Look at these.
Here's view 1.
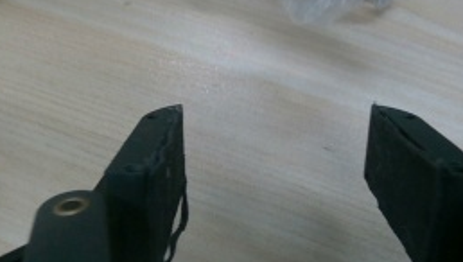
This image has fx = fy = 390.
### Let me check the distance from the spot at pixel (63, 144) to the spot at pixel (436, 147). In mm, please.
115

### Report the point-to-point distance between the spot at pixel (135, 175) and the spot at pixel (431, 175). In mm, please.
53

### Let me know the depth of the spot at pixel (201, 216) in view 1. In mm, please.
125

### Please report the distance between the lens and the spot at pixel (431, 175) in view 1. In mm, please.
70

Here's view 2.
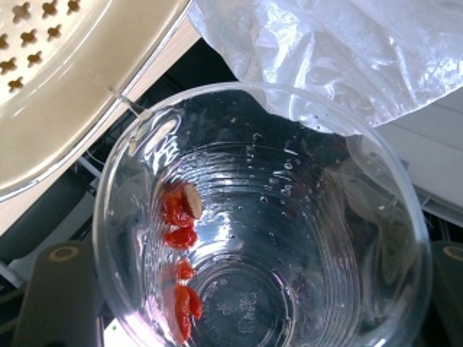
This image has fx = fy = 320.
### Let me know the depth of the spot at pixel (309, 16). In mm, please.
154

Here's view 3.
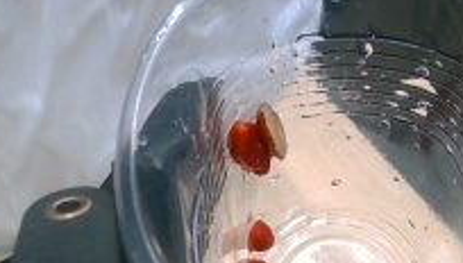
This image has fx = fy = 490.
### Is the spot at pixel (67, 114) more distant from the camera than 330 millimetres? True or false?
False.

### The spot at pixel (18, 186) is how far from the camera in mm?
220

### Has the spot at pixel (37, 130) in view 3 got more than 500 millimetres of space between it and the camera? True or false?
False.

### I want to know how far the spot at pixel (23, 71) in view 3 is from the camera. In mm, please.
183

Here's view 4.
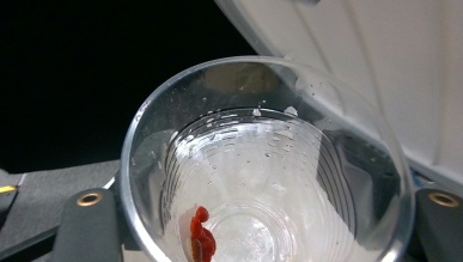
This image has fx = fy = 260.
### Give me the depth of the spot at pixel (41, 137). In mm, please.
629

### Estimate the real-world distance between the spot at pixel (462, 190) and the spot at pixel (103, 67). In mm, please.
621

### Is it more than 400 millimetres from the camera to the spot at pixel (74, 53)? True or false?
True.

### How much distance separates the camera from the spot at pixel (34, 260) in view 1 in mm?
54

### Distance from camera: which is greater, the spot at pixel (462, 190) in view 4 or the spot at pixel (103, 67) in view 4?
spot at pixel (103, 67) in view 4

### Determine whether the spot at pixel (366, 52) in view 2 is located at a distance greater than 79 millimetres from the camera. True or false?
True.

